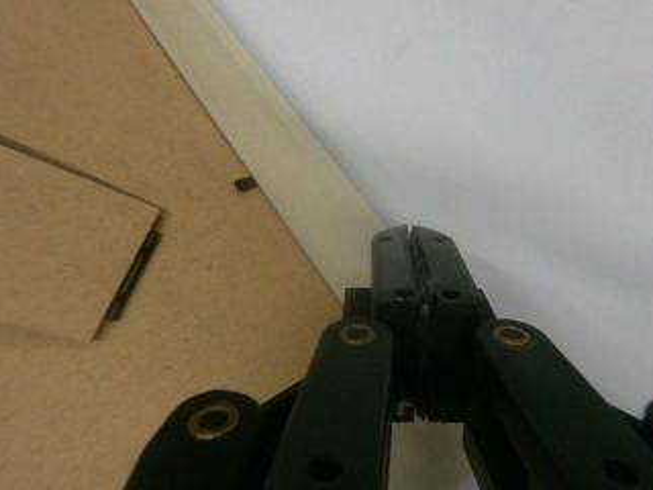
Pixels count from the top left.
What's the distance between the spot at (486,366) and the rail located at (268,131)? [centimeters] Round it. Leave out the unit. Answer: 12
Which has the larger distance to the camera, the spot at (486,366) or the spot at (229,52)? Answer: spot at (229,52)
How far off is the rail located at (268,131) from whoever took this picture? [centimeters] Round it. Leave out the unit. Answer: 16
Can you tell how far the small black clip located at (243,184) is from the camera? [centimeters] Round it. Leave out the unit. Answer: 15
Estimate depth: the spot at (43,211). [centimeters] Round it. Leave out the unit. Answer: 13
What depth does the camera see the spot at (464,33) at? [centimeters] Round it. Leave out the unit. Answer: 18
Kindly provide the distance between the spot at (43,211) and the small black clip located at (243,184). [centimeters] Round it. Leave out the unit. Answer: 6
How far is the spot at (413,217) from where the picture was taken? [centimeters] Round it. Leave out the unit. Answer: 15
